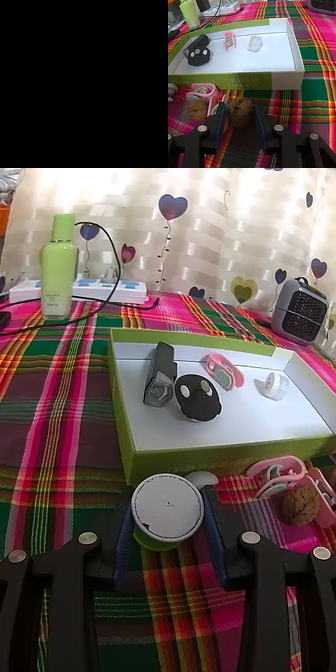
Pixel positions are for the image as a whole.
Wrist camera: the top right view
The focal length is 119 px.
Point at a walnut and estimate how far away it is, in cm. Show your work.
Position in the image: (240, 114)
Edge pixels: (229, 112), (252, 111)
Apparent size = √((252 − 229)² + (112 − 111)²) = 23 px
Real size ≈ 2.2 cm
Distance from the camera = focal length × real size ÷ apparent size = 119 × 2.2 ÷ 23 = 11.4 cm
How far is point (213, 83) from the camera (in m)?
0.160
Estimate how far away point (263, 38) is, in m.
0.231
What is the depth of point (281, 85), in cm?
13.8
